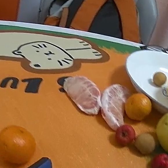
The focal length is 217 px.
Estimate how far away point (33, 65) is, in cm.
36.4
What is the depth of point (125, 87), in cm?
35.6
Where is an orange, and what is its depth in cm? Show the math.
Pixel: (138, 107)
Opposite edges: (131, 94), (144, 119)
Size in pixels = sqrt((144 - 131)**2 + (119 - 94)**2) = 28 px
Actual size ~ 3.9 cm
Distance = focal length * actual size / size in pixels = 217 * 3.9 / 28 = 30.2 cm
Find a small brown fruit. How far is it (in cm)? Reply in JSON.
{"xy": [159, 77], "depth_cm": 39.6}
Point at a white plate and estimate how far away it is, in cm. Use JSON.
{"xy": [145, 66], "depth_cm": 41.7}
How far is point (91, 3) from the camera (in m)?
0.736
